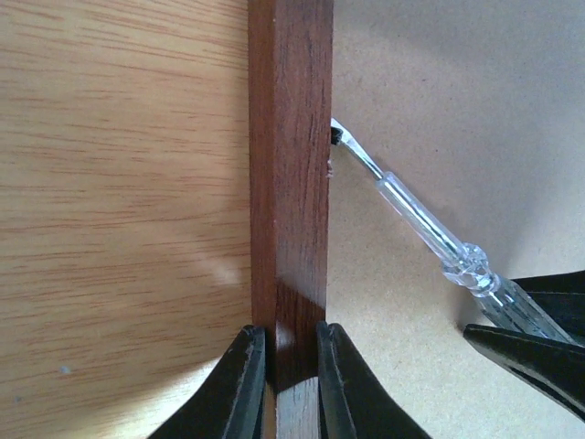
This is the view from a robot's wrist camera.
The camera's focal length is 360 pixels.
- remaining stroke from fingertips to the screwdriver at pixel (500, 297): 2 cm
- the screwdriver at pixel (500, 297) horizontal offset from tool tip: right by 7 cm
